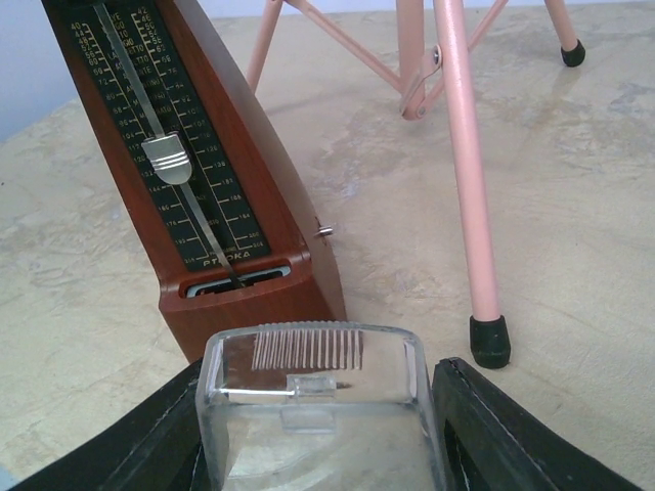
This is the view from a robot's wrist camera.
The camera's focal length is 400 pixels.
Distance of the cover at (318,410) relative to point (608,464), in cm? 17 cm
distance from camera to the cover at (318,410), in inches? 3 in
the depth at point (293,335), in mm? 77 mm
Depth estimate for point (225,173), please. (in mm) 165 mm
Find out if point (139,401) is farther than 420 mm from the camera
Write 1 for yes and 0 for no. 0
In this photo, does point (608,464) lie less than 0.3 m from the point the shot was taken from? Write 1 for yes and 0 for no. 1
